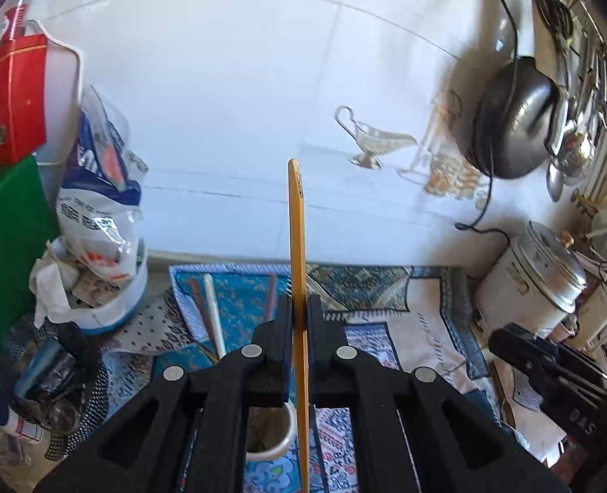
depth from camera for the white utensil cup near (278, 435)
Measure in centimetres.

about 21.4 centimetres

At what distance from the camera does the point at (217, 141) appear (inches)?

about 11.8 inches

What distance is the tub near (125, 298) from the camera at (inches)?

about 10.6 inches

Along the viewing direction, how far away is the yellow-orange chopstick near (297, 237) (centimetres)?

about 12.5 centimetres

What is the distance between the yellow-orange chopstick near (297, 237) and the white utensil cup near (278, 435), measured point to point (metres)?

about 0.226 metres

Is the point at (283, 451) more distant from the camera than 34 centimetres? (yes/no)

no

